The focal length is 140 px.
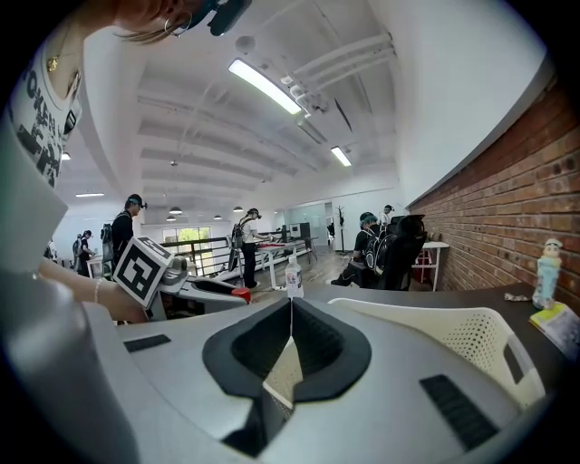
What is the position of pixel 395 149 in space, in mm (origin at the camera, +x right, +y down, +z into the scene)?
(2908, -2303, 2946)

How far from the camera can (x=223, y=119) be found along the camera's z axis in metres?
2.18

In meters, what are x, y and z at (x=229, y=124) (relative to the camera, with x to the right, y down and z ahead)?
(-1.311, -2.258, 2.319)

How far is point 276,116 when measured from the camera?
92.87 inches

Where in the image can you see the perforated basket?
(471, 340)

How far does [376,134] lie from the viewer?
8.498 feet

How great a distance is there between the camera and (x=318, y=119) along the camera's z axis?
187.0cm

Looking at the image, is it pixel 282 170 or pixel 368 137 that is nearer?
pixel 368 137

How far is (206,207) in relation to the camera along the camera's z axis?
17.211 feet

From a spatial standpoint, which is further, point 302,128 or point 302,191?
point 302,191

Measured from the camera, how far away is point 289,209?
18.632 ft

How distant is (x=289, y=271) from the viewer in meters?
0.57

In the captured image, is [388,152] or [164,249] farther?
[388,152]

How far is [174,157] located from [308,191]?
4783mm

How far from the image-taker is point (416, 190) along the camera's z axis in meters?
1.88

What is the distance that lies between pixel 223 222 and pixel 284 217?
8.298 ft

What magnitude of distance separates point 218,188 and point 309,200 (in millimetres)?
3915

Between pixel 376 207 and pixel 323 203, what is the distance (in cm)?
193.5
